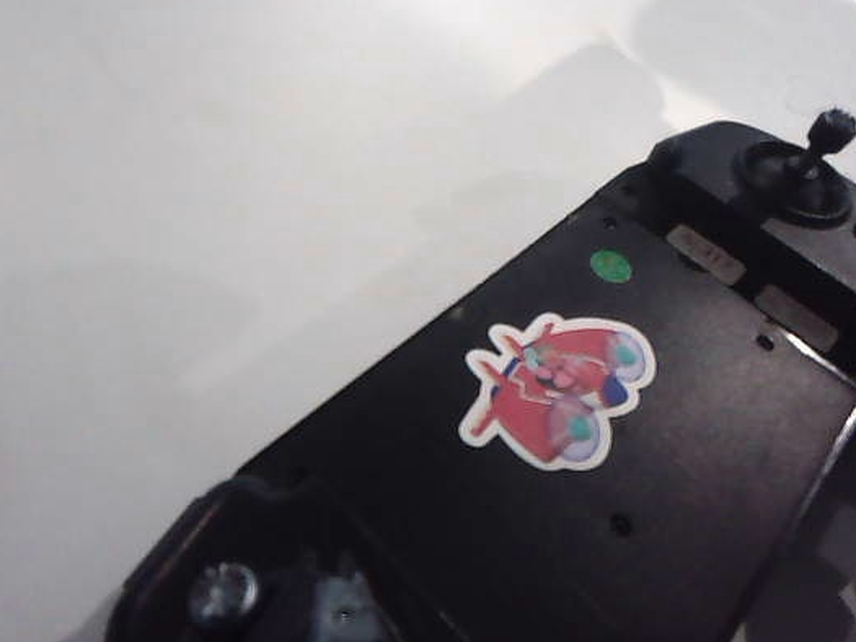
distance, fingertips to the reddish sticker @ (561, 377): 0.079 m
